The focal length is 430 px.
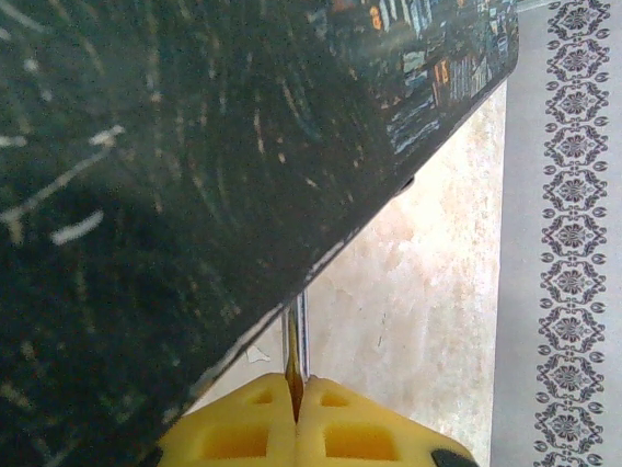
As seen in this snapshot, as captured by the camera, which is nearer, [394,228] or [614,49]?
[394,228]

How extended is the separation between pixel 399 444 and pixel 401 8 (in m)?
0.075

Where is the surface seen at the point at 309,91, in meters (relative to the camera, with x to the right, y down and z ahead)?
(0.000, -0.020, 0.061)

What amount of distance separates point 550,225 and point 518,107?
0.580 ft

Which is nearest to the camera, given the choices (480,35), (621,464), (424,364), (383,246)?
(480,35)

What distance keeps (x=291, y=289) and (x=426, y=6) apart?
66 mm

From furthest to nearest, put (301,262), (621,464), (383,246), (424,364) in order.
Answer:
1. (621,464)
2. (424,364)
3. (383,246)
4. (301,262)

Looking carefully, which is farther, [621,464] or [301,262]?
[621,464]

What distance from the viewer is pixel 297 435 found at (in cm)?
6.7

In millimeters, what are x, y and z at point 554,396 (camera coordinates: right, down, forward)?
(307, 205, 546)

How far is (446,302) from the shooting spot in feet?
1.210

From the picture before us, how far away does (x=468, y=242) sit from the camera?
42.3cm

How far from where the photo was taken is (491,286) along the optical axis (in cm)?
50.2

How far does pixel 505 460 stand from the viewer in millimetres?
563

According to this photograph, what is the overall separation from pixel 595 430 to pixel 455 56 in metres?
0.587

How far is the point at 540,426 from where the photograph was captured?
548 mm

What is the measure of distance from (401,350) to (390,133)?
238 millimetres

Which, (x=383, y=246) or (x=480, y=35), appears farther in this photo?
(x=383, y=246)

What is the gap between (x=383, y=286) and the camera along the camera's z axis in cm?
26.8

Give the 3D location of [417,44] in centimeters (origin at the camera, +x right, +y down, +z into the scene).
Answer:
(2.1, -3.7, 8.5)

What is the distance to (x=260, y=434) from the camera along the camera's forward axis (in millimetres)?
70

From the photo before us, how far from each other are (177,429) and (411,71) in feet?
0.249

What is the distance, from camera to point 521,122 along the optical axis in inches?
24.64
